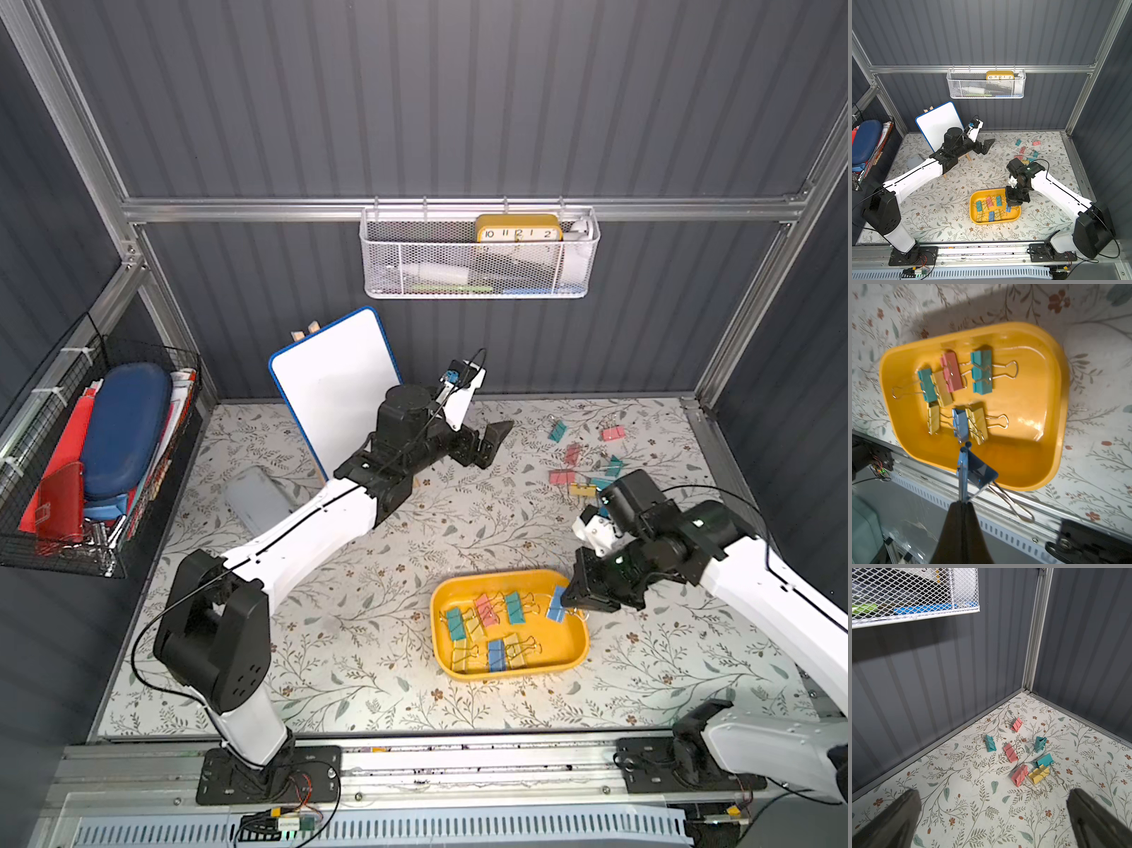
Which is the more faraway one, the blue clip at 975,471 or the spot at 907,529? The spot at 907,529.
With the spot at 1052,341 as zero, what's the depth of the spot at 935,322 (inches)? Roughly 3.6 inches.
What's the camera depth reading for the spot at 902,317 (inches)? Roughly 9.2 inches.
